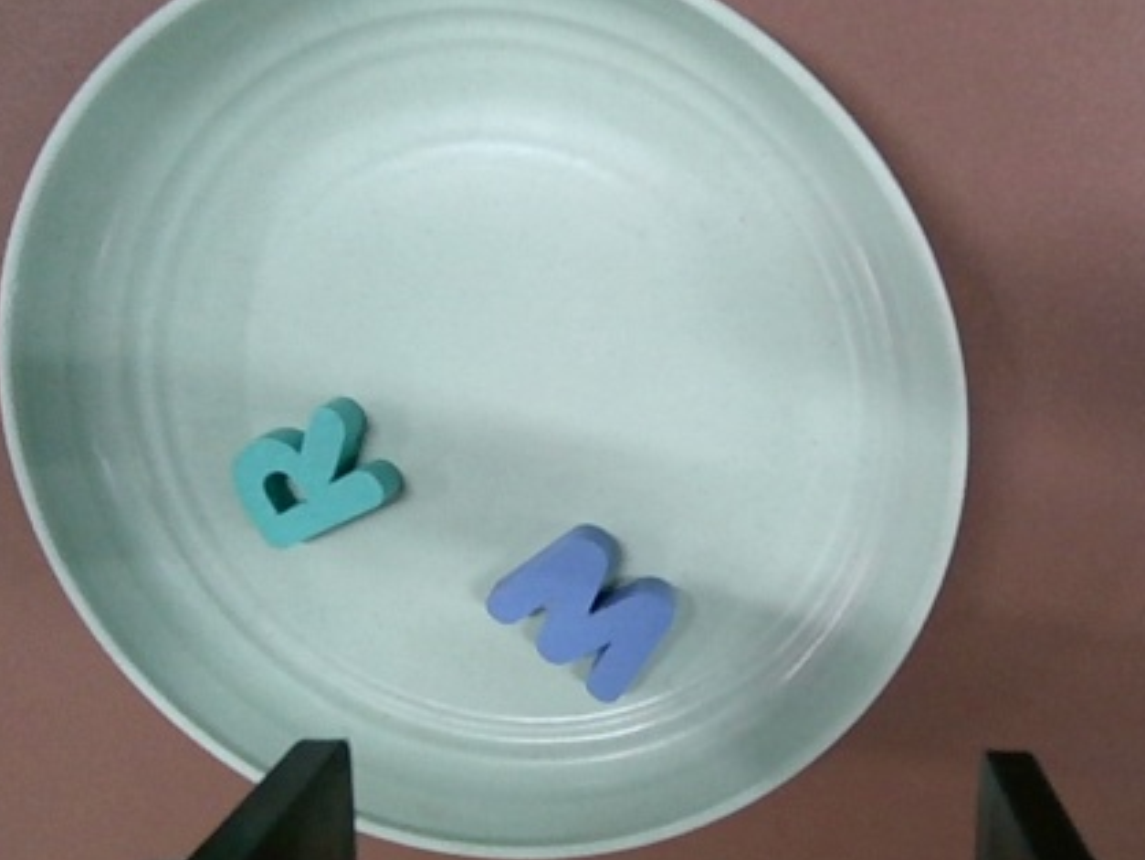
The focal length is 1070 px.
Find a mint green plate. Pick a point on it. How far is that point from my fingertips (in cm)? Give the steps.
Where the fingertips would meet: pixel (668, 801), depth ≈ 16.4 cm
Mint green plate: pixel (480, 182), depth ≈ 22.3 cm
Ahead = object depth - fingertip depth = 22.3 - 16.4 = 5.9 cm
Right of the fingertips ≈ -4.3 cm
Down from the fingertips ≈ -10.8 cm
Total distance = sqrt(ahead^2 + right^2 + down^2) = sqrt(5.9^2 + (-4.3)^2 + (-10.8)^2) = 13.0 cm
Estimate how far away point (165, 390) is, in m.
0.237
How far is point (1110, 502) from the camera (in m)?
0.240
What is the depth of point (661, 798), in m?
0.242
